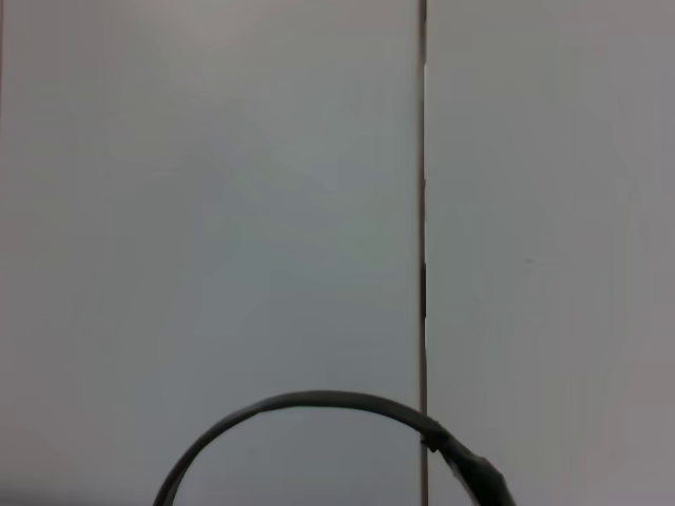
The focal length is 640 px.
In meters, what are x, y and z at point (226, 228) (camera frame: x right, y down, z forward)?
(-0.097, -0.022, 0.523)

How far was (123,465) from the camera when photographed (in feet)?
1.766

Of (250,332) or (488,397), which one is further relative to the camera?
(250,332)

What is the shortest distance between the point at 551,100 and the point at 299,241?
0.701ft

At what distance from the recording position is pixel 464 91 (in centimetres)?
47.4

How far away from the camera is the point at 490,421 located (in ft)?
1.503

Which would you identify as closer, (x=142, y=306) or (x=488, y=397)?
(x=488, y=397)

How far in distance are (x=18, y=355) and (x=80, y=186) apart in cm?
16.0

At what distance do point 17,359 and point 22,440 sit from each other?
0.230 feet

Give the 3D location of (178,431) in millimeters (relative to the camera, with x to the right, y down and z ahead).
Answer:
(-136, 145, 527)

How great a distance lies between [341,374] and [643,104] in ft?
0.949

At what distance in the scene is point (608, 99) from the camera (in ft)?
1.466

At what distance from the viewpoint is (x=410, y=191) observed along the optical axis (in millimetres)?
483

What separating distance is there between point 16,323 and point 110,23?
275 millimetres

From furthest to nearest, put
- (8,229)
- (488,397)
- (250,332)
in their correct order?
(8,229)
(250,332)
(488,397)

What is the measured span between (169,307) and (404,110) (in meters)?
0.250

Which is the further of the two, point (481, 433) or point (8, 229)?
point (8, 229)

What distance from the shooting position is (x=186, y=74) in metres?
0.538

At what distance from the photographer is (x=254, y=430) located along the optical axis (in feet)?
1.670

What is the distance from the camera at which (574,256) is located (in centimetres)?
44.7

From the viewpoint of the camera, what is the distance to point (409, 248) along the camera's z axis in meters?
0.482

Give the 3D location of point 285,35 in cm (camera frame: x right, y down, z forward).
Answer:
(-4.8, -17.7, 51.7)

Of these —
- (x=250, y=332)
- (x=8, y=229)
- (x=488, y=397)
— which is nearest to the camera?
(x=488, y=397)
